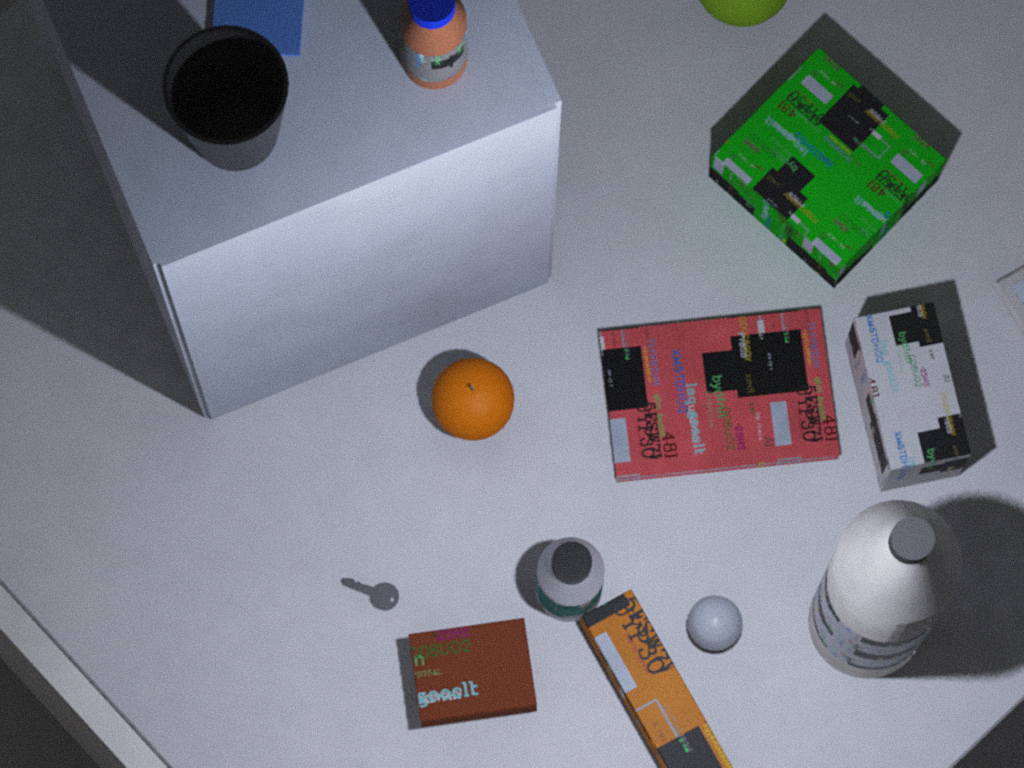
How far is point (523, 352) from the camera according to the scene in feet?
8.949

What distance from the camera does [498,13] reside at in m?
2.348

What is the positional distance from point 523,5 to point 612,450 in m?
0.372

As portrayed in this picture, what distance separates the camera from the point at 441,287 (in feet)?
8.622

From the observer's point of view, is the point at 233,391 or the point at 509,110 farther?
the point at 233,391

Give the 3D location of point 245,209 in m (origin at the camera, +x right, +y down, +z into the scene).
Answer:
(-0.176, -0.115, 2.313)

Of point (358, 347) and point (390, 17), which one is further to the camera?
point (358, 347)

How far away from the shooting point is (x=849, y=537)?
96.27 inches

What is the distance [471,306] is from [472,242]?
17.1cm

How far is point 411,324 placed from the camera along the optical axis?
2691mm

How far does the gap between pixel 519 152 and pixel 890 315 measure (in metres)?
0.403

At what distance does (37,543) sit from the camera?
2.688 m

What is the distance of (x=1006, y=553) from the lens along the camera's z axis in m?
2.690

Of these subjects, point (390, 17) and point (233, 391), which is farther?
point (233, 391)

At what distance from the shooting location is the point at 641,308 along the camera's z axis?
2.737m

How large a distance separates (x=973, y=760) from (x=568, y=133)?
846 mm

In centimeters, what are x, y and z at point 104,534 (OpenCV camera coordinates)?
(-31.3, 11.6, 269.0)
